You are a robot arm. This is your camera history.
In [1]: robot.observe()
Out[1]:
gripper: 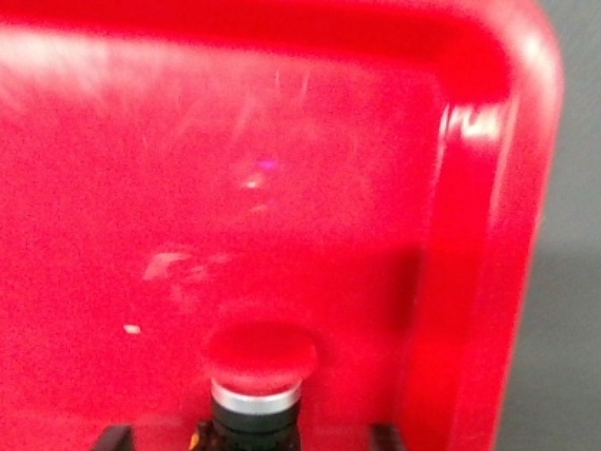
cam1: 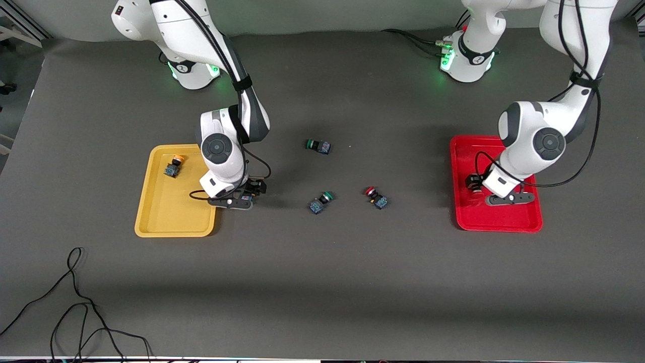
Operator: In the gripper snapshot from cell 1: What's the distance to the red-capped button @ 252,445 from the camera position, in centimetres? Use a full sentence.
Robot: Along the camera's viewing axis, the red-capped button @ 252,445 is 17.3 cm out.
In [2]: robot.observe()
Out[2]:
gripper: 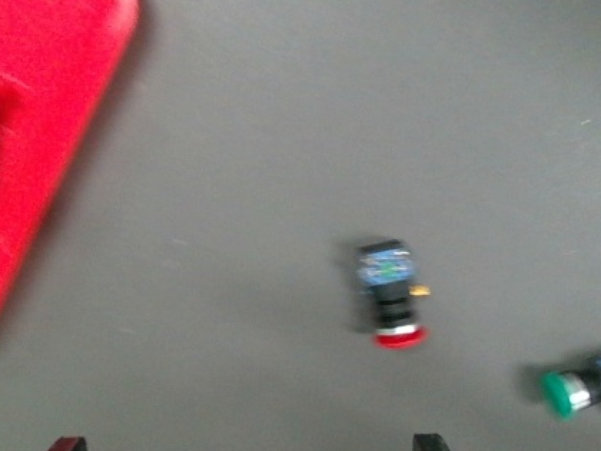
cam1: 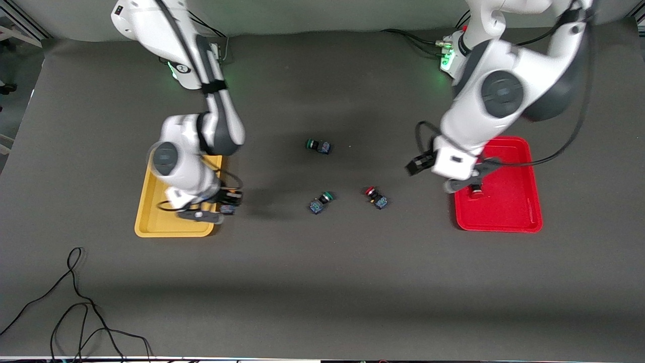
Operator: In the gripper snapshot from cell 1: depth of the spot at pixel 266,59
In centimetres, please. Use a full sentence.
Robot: The camera's distance to the spot at pixel 266,59 comes out to 18.1 cm.
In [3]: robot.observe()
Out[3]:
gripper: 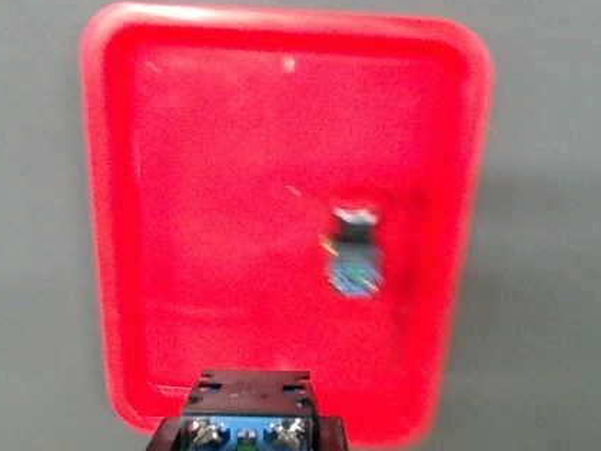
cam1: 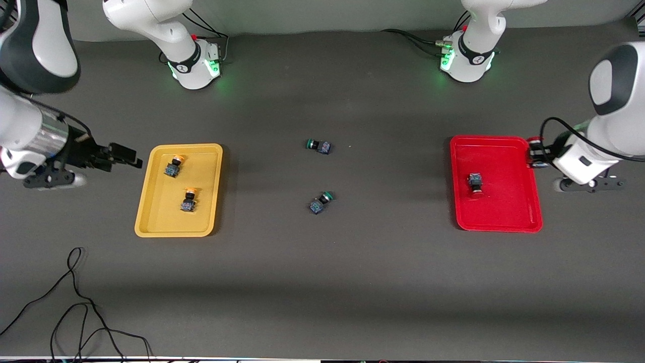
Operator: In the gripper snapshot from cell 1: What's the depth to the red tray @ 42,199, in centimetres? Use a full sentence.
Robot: Relative to the camera, the red tray @ 42,199 sits at a depth of 18.5 cm.
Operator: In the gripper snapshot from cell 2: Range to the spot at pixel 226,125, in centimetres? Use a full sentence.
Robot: The camera is separated from the spot at pixel 226,125 by 40.8 cm.
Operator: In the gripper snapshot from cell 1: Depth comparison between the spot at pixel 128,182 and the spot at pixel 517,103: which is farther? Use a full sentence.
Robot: Between the spot at pixel 517,103 and the spot at pixel 128,182, the one that lies farther from the camera is the spot at pixel 128,182.
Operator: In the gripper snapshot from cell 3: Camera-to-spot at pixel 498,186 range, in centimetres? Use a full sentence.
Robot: The spot at pixel 498,186 lies at roughly 41.8 cm from the camera.
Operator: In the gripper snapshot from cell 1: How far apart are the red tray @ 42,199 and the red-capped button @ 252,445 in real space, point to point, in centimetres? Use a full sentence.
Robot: The vector from the red tray @ 42,199 to the red-capped button @ 252,445 has a length of 10.8 cm.
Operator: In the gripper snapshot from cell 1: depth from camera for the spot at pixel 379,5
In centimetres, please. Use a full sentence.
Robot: The camera is separated from the spot at pixel 379,5 by 15.8 cm.
